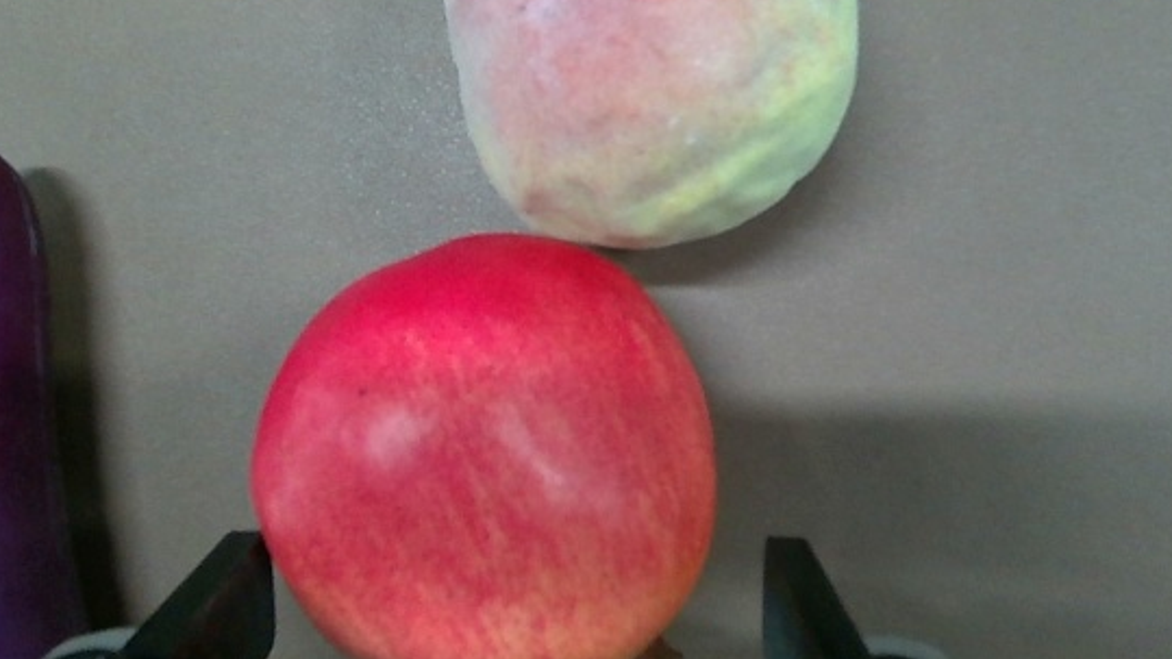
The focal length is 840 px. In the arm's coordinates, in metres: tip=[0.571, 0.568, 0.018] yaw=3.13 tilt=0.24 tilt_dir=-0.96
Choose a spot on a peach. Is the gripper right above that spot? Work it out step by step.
Peach: at (653, 1)
Going straight down, the gripper lands at: (528, 555)
Offset right in the picture ≈ 0.029 m
Offset up in the picture ≈ 0.092 m
Picture right, in the arm's axes = (cos(yaw), sin(yaw)) = (cos(3.13), sin(3.13)) = (-1.000, 0.012)
Picture up, in the arm's axes = (-sin(yaw), cos(yaw)) = (-0.012, -1.000)
Move = offset right * picture right + offset up * picture up = 0.029 * (-1.000, 0.012) + 0.092 * (-0.012, -1.000) = (-0.030, -0.092) m
Goal = tip + move = (0.571, 0.568) + (-0.030, -0.092) = (0.541, 0.476) m
Distance to move = sqrt((-0.030)^2 + (-0.092)^2) = 0.097 m
Lined up (within 0.02 m)? 0.097 >= 0.02, so no
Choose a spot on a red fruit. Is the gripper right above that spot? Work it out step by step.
Red fruit: at (483, 462)
Going straight down, the gripper lands at: (528, 555)
Offset right in the picture ≈ 0.004 m
Offset up in the picture ≈ 0.026 m
Picture right, in the arm's axes = (cos(yaw), sin(yaw)) = (cos(3.13), sin(3.13)) = (-1.000, 0.012)
Picture up, in the arm's axes = (-sin(yaw), cos(yaw)) = (-0.012, -1.000)
Move = offset right * picture right + offset up * picture up = 0.004 * (-1.000, 0.012) + 0.026 * (-0.012, -1.000) = (-0.004, -0.026) m
Goal = tip + move = (0.571, 0.568) + (-0.004, -0.026) = (0.567, 0.542) m
Distance to move = sqrt((-0.004)^2 + (-0.026)^2) = 0.026 m
Lined up (within 0.02 m)? 0.026 >= 0.02, so no
